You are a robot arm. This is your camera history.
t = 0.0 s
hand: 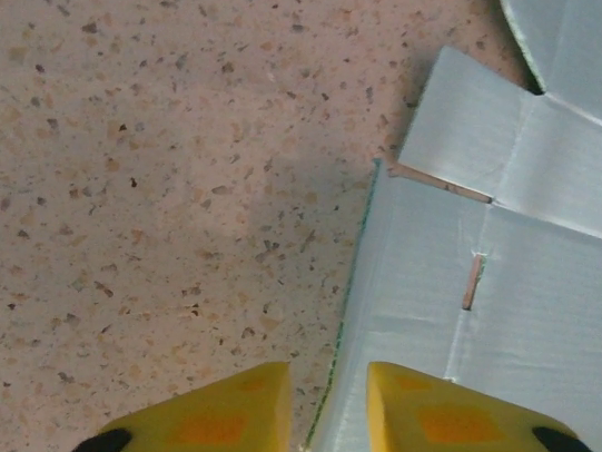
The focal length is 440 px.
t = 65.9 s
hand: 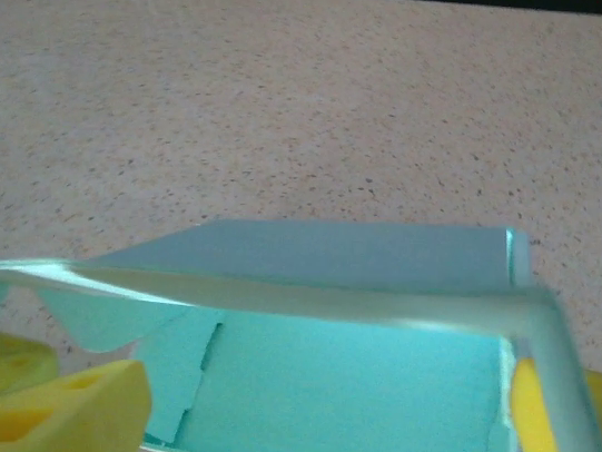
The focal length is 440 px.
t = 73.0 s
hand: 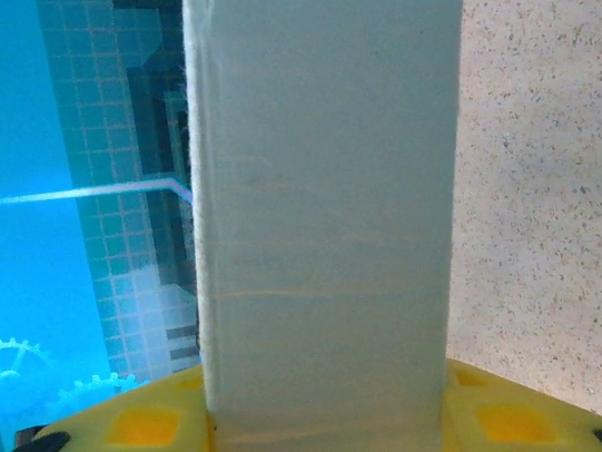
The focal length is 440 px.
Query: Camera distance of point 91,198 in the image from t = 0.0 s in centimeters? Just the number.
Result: 10.2
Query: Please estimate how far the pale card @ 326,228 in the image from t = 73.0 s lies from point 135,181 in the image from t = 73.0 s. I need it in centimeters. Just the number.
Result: 74.8
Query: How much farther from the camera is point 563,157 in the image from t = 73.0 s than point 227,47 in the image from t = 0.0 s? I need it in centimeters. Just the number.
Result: 15.4
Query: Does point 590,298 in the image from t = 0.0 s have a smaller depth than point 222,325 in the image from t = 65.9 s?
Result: Yes.
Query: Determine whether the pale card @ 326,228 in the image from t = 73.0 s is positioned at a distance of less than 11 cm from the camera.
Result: Yes.
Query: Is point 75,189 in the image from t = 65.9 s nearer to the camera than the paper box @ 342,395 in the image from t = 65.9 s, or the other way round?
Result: paper box @ 342,395 in the image from t = 65.9 s
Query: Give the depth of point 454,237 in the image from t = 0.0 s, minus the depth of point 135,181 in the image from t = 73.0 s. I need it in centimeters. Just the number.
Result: -60.8
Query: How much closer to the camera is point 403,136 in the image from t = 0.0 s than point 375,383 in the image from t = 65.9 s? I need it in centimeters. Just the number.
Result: 6.1
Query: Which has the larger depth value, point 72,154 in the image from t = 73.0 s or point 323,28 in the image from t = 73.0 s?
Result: point 72,154 in the image from t = 73.0 s
